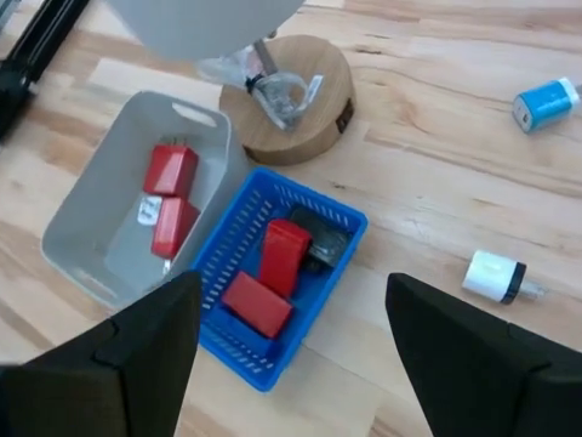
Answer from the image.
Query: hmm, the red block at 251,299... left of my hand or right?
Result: left
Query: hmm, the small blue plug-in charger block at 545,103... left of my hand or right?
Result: right
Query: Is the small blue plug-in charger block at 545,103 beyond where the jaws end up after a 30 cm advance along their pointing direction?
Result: no
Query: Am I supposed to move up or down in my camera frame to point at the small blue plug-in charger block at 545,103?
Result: up
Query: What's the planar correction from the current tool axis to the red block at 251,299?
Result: left 1.7 cm and down 13.3 cm
